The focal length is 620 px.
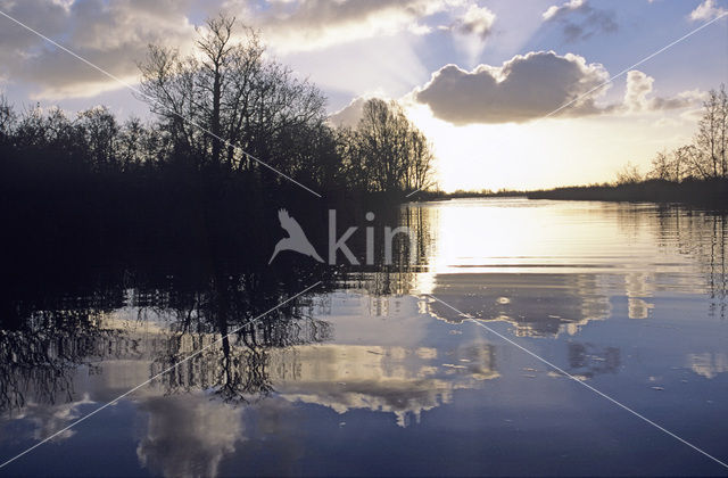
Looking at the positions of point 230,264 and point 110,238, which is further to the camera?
point 110,238

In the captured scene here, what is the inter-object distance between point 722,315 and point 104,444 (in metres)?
7.99

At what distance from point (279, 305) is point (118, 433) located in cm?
565

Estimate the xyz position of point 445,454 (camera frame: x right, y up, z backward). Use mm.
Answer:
(555, -1470, -4227)

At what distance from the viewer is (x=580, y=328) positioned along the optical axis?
8070 mm

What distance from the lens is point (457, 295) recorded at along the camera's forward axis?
37.1 feet

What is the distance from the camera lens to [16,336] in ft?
27.1

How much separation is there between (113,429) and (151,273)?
11.1 m

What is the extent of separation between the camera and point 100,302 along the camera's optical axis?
11164mm

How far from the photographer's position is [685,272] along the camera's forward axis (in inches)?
522

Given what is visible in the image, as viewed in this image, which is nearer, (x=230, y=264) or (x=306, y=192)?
(x=230, y=264)

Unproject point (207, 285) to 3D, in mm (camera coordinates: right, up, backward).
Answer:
(-3278, -966, -12992)

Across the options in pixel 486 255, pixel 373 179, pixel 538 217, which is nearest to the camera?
pixel 486 255

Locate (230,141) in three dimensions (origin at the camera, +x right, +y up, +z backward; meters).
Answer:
(-7.05, 5.13, -32.69)

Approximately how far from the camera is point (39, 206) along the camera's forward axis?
976 inches

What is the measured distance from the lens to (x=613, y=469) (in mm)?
3961

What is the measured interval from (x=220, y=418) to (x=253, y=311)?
4.83 metres

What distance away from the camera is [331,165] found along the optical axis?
35.7m

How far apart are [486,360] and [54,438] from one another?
161 inches

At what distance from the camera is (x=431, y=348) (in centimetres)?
717

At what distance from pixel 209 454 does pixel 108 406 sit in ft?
5.21

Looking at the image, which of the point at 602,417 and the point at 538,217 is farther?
the point at 538,217

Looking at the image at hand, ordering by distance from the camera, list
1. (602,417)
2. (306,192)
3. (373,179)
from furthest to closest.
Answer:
(373,179) > (306,192) > (602,417)
